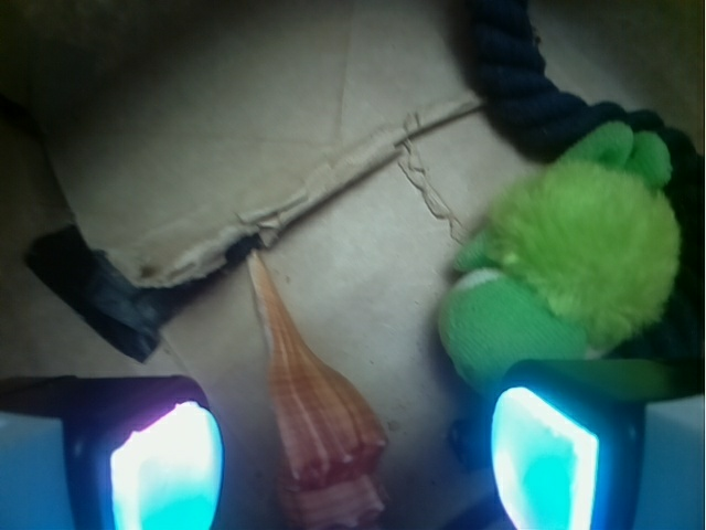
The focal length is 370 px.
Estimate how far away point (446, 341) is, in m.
0.09
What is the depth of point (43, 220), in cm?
10.7
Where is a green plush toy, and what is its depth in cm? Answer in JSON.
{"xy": [569, 267], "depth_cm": 8.2}
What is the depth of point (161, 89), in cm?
11.9
